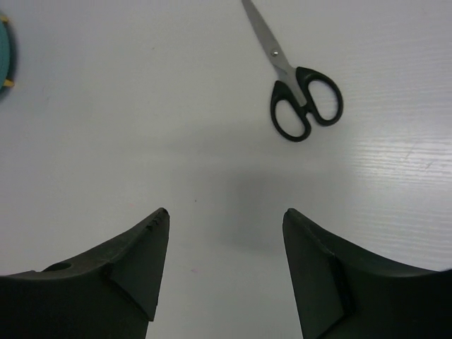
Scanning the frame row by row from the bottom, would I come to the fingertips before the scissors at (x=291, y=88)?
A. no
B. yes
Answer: B
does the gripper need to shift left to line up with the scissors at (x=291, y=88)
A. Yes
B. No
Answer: B
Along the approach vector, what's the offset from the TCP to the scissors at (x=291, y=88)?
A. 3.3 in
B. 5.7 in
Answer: B
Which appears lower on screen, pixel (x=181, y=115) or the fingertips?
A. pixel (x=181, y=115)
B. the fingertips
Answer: B
